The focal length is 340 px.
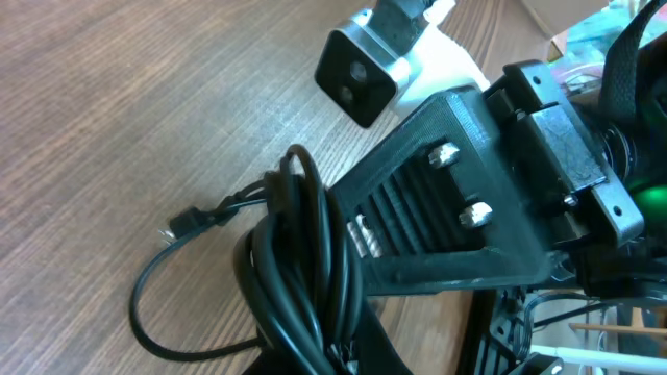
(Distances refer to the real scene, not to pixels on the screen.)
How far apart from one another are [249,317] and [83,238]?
4.30 inches

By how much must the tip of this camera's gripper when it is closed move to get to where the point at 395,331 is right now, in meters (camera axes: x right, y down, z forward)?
(0.054, 0.089, 0.193)

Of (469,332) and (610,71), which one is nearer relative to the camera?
(610,71)

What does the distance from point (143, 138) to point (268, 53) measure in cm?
12.7

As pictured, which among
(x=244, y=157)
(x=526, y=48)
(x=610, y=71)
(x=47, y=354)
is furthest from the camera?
(x=526, y=48)

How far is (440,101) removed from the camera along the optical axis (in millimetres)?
104

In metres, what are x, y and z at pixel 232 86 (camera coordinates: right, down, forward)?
(-0.078, -0.079, 0.261)

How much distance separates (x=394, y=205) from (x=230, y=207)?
156 millimetres

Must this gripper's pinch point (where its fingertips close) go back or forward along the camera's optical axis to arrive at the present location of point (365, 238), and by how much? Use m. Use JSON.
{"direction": "forward", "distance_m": 0.018}

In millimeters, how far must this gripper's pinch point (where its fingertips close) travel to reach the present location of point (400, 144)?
53

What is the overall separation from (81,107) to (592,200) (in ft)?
0.84

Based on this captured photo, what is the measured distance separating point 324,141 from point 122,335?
199 millimetres

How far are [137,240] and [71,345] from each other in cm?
6.1

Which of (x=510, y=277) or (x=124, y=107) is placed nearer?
(x=510, y=277)

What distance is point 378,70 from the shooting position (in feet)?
0.42

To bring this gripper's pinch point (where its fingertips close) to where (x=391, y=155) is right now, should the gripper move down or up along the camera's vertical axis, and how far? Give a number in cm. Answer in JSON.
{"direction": "up", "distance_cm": 4.4}

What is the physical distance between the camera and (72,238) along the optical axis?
0.18 metres

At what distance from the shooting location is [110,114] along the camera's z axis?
21.1cm

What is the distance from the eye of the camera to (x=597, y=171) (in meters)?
0.10

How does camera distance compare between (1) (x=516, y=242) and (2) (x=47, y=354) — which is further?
(2) (x=47, y=354)

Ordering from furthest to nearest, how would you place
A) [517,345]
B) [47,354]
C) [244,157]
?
[517,345], [244,157], [47,354]

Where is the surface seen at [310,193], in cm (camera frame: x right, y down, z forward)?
(-0.6, 0.1, 8.8)

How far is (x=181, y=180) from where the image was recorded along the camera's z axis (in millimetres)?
224

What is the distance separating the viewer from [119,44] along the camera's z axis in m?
0.22

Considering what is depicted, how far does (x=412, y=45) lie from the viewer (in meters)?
0.13

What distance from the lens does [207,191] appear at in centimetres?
23.2

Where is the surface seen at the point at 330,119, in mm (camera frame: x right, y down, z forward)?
(-3, -63, 307)
